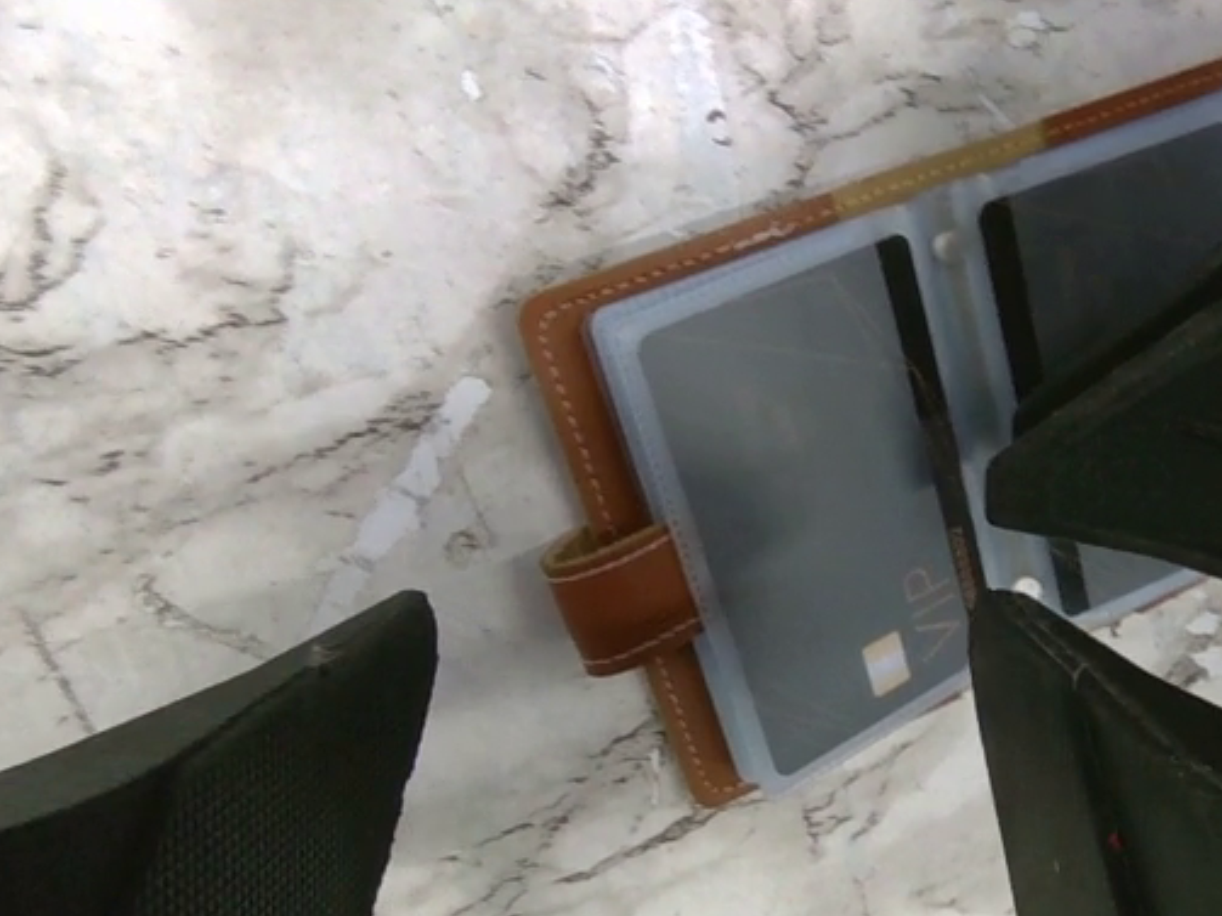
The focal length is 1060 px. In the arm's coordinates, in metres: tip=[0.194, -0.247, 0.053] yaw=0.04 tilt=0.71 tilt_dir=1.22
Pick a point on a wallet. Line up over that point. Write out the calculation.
Wallet: pixel (611, 564)
Spot straight below the gripper: (649, 552)
Error right in the picture ≈ -0.007 m
Error up in the picture ≈ -0.002 m
Picture right, in the arm's axes = (cos(yaw), sin(yaw)) = (cos(0.04), sin(0.04)) = (0.999, 0.040)
Picture up, in the arm's axes = (-sin(yaw), cos(yaw)) = (-0.040, 0.999)
Move = error right * picture right + error up * picture up = -0.007 * (0.999, 0.040) + (-0.002) * (-0.040, 0.999) = (-0.007, -0.002) m
Target = tip + move = (0.194, -0.247) + (-0.007, -0.002) = (0.187, -0.249) m
Distance to move = sqrt((-0.007)^2 + (-0.002)^2) = 0.007 m
Already lined up (within 0.02 m)? 0.007 < 0.02, so yes
